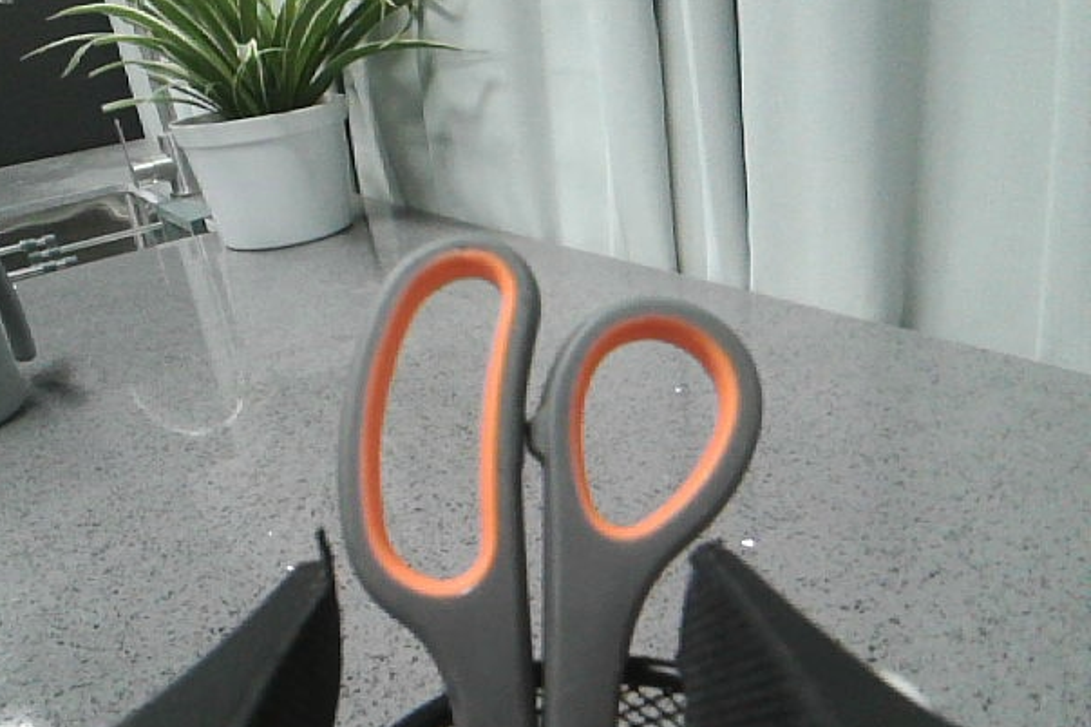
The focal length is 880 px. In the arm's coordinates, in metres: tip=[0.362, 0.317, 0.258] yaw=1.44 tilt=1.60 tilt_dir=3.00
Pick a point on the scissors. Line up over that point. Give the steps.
Scissors: pixel (603, 563)
Going straight down, the gripper lands at: (523, 617)
Offset right in the image ≈ 0.011 m
Offset up in the image ≈ -0.011 m (measured in the arm's xy plane; from this camera angle, the point appears above the landing spot)
Image right, in the arm's axes = (cos(yaw), sin(yaw)) = (cos(1.44), sin(1.44)) = (0.130, 0.991)
Image up, in the arm's axes = (-sin(yaw), cos(yaw)) = (-0.991, 0.130)
Move = offset right × image right + offset up × image up = 0.011 × (0.130, 0.991) + (-0.011) × (-0.991, 0.130) = (0.012, 0.009) m
Target = tip + move = (0.362, 0.317) + (0.012, 0.009) = (0.374, 0.326) m
Length of the move = √(0.012² + 0.009²) = 0.015 m
Lined up before the move (within 0.02 m)? 0.015 < 0.02, so yes
